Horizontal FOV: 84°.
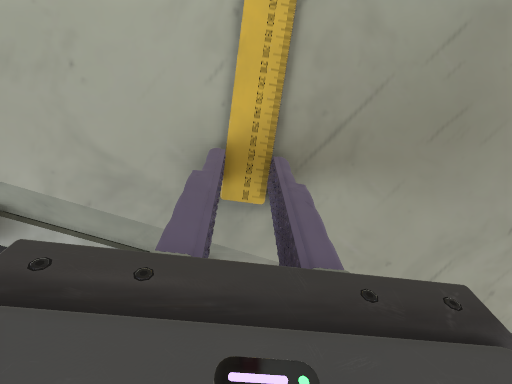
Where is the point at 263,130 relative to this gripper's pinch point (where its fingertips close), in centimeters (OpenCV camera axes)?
(1.2, -2.6, -0.6)

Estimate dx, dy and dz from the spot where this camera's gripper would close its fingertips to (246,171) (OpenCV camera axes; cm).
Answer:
(0.0, 0.3, 0.0)

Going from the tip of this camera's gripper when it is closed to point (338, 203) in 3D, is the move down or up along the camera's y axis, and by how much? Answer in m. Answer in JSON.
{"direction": "down", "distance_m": 0.027}

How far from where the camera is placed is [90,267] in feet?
0.226

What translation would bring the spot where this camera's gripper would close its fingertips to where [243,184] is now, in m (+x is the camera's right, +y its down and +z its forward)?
(-0.003, 0.012, 0.002)

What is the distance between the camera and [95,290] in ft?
0.207

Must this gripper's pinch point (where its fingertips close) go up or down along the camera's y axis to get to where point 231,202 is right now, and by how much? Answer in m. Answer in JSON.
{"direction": "down", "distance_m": 0.026}

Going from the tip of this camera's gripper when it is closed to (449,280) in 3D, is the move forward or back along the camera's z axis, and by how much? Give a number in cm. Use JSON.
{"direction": "forward", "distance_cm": 3.9}

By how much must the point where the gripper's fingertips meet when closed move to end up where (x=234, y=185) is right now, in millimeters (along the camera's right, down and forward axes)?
(-9, 13, 2)

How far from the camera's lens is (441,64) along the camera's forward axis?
205 mm

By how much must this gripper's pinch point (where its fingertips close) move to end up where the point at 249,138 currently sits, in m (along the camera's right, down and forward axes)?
(0.002, -0.021, -0.005)

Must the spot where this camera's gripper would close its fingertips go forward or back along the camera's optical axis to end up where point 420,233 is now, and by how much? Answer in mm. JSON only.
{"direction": "forward", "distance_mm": 27}

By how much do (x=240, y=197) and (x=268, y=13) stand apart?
12.6cm

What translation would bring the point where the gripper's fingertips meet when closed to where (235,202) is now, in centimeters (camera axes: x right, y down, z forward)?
(-0.9, 2.6, 1.0)

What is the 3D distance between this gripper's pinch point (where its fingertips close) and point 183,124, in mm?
55

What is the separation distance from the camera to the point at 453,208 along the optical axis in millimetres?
232

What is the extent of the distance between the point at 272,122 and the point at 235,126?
2.6cm

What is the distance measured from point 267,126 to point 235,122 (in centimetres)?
2.3

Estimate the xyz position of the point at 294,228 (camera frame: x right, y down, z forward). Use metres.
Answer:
(0.016, 0.016, 0.121)

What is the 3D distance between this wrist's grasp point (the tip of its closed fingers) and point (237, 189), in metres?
0.018
